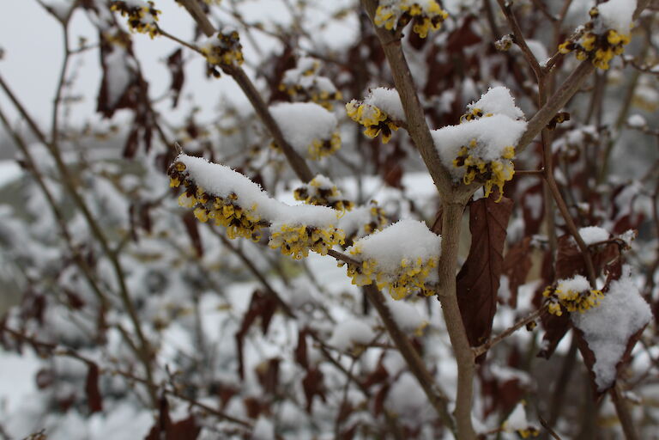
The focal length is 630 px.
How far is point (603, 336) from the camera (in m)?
0.39
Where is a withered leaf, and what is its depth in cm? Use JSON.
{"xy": [483, 266], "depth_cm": 36.0}
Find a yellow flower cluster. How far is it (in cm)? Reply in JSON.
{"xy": [396, 279], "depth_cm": 32.9}
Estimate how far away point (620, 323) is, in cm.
38.4
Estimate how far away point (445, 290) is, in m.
0.34
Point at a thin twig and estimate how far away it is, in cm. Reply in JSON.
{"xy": [508, 332], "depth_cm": 34.7}
